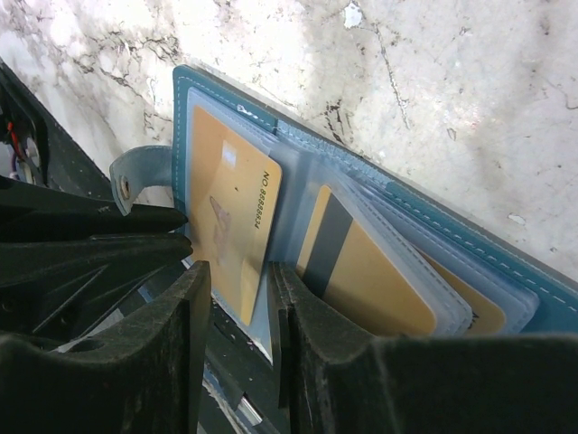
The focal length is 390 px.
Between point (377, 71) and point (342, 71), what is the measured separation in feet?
0.036

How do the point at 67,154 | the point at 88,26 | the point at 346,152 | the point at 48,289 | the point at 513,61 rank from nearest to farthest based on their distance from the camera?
the point at 513,61 → the point at 346,152 → the point at 48,289 → the point at 88,26 → the point at 67,154

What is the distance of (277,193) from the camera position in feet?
0.433

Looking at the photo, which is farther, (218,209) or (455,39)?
(218,209)

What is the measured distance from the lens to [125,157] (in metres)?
0.170

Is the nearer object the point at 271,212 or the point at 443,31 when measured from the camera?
the point at 443,31

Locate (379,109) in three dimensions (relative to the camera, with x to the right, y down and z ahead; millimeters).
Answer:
(25, -29, 110)

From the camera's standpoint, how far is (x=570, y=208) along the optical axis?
0.088m

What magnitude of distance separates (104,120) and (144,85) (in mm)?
64

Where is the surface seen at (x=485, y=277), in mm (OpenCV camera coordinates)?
(45, 14, 94)

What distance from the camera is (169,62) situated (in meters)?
0.171

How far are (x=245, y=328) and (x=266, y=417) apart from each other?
0.063 m

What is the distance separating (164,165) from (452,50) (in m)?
0.133

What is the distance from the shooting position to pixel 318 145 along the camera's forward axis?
0.123 meters

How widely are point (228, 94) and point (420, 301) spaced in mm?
94

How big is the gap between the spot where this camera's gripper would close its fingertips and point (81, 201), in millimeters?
83

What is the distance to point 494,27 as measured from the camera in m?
0.086

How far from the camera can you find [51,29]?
0.252 m

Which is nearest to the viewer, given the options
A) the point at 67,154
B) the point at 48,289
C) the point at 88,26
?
the point at 48,289

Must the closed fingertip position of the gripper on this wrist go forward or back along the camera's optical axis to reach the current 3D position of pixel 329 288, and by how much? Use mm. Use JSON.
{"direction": "back", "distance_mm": 19}

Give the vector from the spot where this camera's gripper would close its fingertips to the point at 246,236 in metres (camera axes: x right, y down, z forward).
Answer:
(0.001, -0.012, 0.006)

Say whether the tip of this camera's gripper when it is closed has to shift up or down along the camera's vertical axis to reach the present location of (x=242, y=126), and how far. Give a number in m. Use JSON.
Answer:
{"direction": "up", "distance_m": 0.051}

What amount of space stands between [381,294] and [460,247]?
0.025m

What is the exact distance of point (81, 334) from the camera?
0.595ft

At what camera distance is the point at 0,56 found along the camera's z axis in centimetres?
36.0

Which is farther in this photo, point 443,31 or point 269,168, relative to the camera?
point 269,168

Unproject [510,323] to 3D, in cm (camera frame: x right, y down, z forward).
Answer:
(5.0, 2.4, 9.2)
